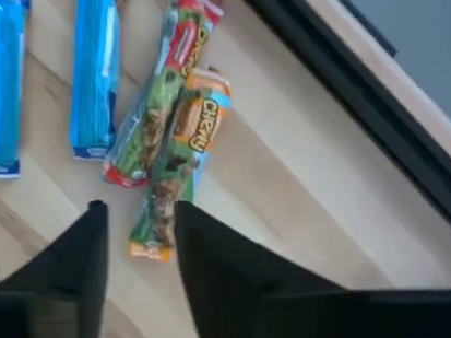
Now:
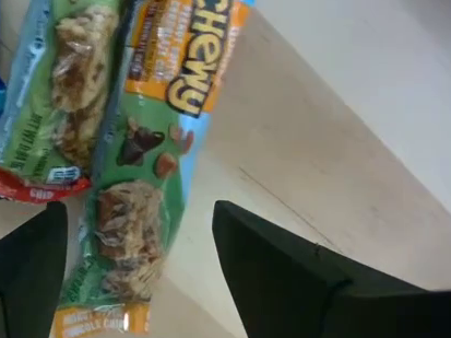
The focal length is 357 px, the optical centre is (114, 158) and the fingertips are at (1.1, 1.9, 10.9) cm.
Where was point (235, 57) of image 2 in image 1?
[220, 129]
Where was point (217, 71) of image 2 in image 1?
[211, 134]
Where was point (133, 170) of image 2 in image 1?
[172, 173]
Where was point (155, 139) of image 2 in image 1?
[183, 160]
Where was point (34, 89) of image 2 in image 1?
[134, 135]
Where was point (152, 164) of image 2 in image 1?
[181, 171]
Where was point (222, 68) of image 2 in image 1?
[213, 133]
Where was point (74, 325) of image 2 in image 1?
[136, 250]
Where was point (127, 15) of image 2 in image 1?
[175, 109]
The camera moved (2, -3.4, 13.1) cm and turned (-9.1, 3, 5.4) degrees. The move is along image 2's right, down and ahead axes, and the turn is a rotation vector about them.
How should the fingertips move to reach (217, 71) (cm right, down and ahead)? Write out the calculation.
Match in image 1: (211, 134)
Lens distortion: small, but the point shifts too little to triangulate reliably
Estimated depth ≈ 9.7 cm
Right of the camera = (x - centre x) · depth / focal length = (217 - 114) · 9.7 / 357 = 2.8 cm
Down from the camera = (y - centre y) · depth / focal length = (71 - 158) · 9.7 / 357 = -2.4 cm
From the fingertips = (right, down, depth) - fingertips = (2.8, -2.4, 9.7) - (1.1, 1.9, 10.9) = (1.7, -4.3, -1.2) cm
Would closing now pinch that exact spot? no
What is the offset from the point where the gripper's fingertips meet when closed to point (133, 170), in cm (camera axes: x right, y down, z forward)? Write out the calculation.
Match in image 1: (172, 173)
Lens distortion: small
Without the rotation = (172, 173) rotated by (9.1, -3, -5.4) degrees = (152, 112)
Shift in y = 112 - 170 = -58 px
Pixels from centre = 112 - 158 = -46 px
Depth = (focal length · move down - pixels from centre · move ahead) / shift = (357 · (-3.4) - (-46) · 13.1) / (-58) = (-1213.8 - (-602.6)) / (-58) = -611.2 / (-58) = 10.5 cm
Right of the camera = (x - centre x) · depth / focal length = (133 - 114) · 10.5 / 357 = 0.6 cm
Down from the camera = (y - centre y) · depth / focal length = (170 - 158) · 10.5 / 357 = 0.4 cm
From the fingertips = (right, down, depth) - fingertips = (0.6, 0.4, 10.5) - (1.1, 1.9, 10.9) = (-0.5, -1.5, -0.4) cm
Would closing now pinch that exact spot? maybe
